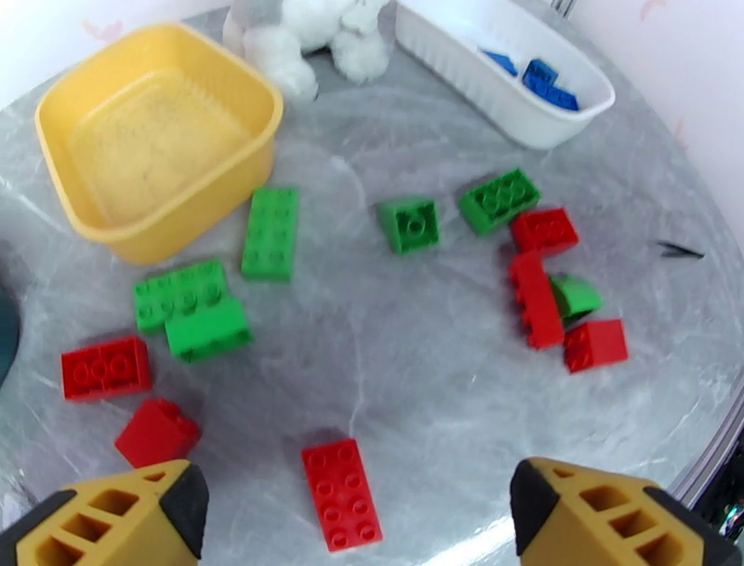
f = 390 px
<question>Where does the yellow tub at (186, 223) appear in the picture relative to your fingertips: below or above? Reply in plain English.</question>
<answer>In the picture, the yellow tub at (186, 223) is above the fingertips.</answer>
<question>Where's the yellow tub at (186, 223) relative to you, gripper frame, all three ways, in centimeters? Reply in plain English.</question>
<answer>The move is 11.1 cm to the left, 1.9 cm up and 16.2 cm forward.</answer>
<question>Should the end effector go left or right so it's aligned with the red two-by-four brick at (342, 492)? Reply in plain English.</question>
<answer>Going by the photo, left.</answer>
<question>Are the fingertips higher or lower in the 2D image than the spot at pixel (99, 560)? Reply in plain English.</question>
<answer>In the 2D image, the fingertips appear higher than the spot at pixel (99, 560).</answer>
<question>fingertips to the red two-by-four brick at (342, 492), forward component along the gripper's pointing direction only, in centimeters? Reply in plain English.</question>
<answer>I'd say 6.3 cm.</answer>
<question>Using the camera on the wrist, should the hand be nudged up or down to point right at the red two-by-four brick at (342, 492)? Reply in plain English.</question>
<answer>Down from the camera's view.</answer>
